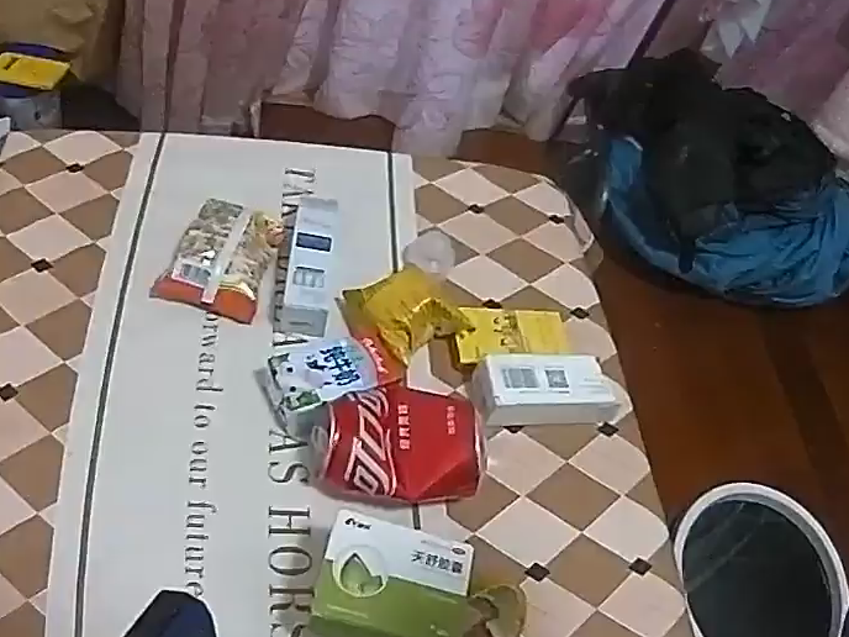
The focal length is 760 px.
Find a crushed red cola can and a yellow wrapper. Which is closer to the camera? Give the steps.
Crushed red cola can: pixel (402, 449), depth ≈ 48.5 cm
Yellow wrapper: pixel (396, 310), depth ≈ 54.4 cm
Compare the depths: 48.5 < 54.4
Answer: crushed red cola can
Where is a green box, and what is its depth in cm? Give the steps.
Pixel: (389, 585)
Edge pixels: (320, 574), (474, 612)
Size in the image = √((474 - 320)² + (612 - 574)²) = 159 px
Actual size ≈ 9.0 cm
Distance = focal length · actual size / size in the image = 760 · 9.0 / 159 = 43.0 cm
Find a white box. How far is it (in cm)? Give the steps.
Pixel: (546, 388)
Edge pixels: (471, 392), (613, 385)
Size in the image = √((613 - 471)² + (392 - 385)²) = 142 px
Actual size ≈ 11.0 cm
Distance = focal length · actual size / size in the image = 760 · 11.0 / 142 = 58.9 cm
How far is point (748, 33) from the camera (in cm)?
123.8
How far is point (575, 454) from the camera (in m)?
0.578
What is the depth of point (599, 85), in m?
1.364
